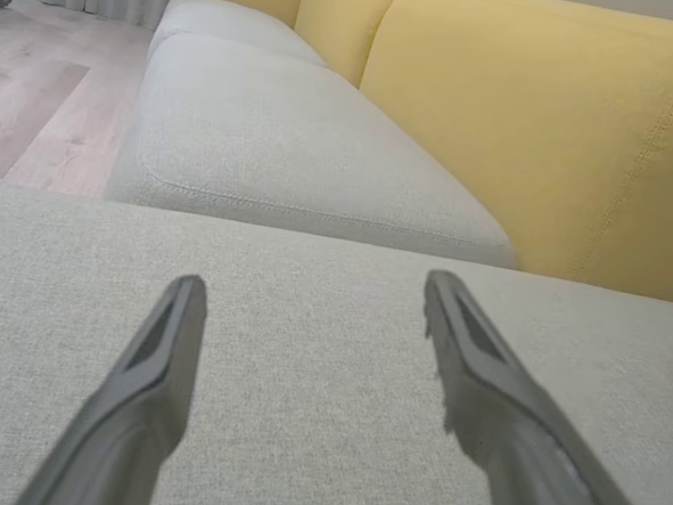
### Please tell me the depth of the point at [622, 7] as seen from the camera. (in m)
1.20 m.

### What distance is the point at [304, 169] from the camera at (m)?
0.73 m.

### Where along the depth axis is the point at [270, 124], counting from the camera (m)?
0.84 m.

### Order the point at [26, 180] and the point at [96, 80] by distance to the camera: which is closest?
The point at [26, 180].

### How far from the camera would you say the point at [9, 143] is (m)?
1.38 m.

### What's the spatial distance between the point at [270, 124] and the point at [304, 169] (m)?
0.14 m.

